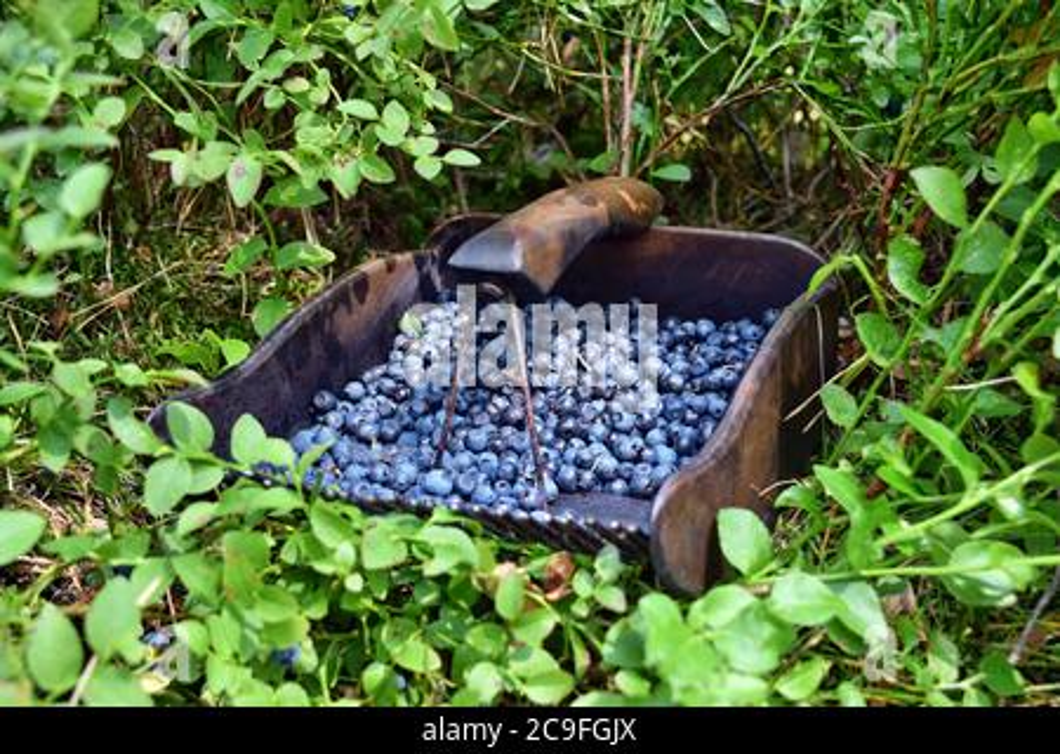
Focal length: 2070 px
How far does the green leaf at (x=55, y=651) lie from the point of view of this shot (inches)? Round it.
Approximately 22 inches.
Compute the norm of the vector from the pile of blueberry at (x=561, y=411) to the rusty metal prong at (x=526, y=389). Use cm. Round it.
Around 6 centimetres.
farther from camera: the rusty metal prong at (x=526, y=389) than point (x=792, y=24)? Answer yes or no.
No.
